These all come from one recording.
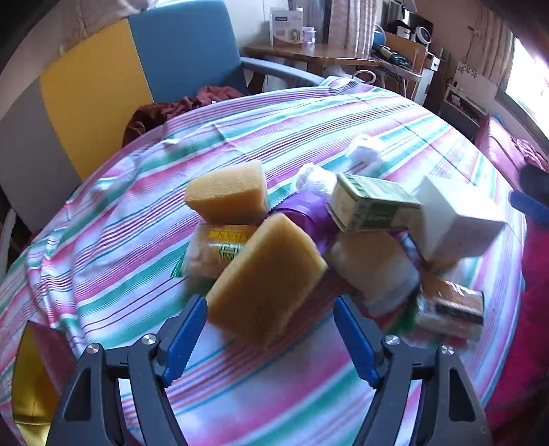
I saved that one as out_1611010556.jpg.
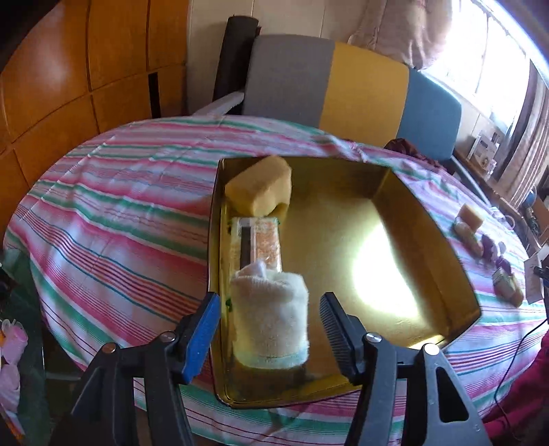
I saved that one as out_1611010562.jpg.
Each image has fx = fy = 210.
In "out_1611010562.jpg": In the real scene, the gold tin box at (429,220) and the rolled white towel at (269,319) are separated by 25.0 centimeters, point to point.
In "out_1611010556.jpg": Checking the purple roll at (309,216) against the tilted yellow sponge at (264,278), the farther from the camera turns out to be the purple roll.
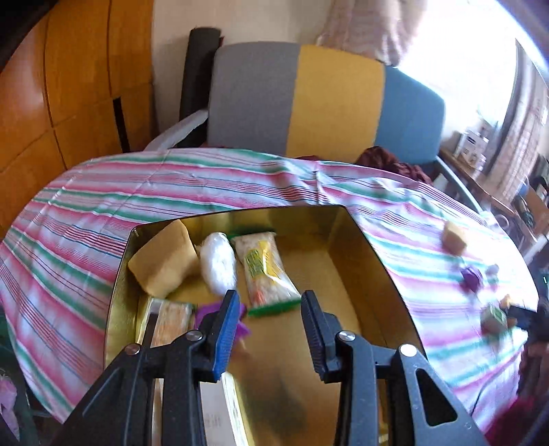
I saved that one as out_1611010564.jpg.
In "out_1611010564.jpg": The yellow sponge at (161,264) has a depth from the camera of 19.4 centimeters.
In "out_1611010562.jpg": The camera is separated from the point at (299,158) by 28.2 centimeters.
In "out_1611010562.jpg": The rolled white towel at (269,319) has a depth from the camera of 12.8 centimeters.
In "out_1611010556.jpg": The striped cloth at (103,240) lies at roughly 18.9 centimeters from the camera.
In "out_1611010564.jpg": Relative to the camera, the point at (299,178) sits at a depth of 38.0 centimeters.
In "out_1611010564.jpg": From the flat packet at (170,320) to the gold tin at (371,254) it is 22.3 centimeters.
